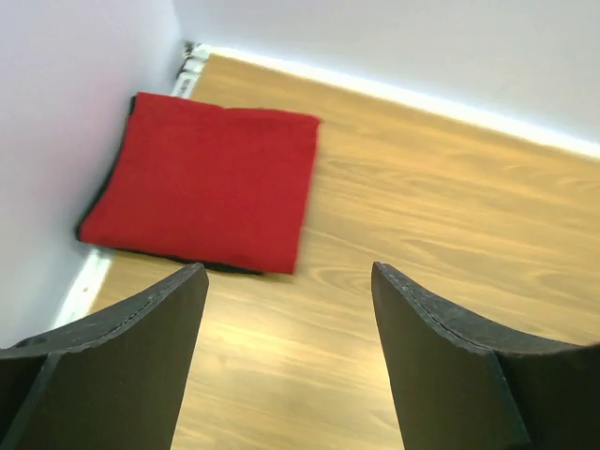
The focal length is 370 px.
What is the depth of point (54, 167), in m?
0.389
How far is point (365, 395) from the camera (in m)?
0.432
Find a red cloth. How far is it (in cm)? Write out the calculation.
Position in the image: (209, 182)
Edges: (115, 166), (305, 196)
Size in the image = √((305 - 115)² + (196 - 166)²) = 192 px
Real size ≈ 25.0 cm
Distance from the camera = focal length · real size / size in the image = 370 · 25.0 / 192 = 48.2 cm
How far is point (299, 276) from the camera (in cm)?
47.8
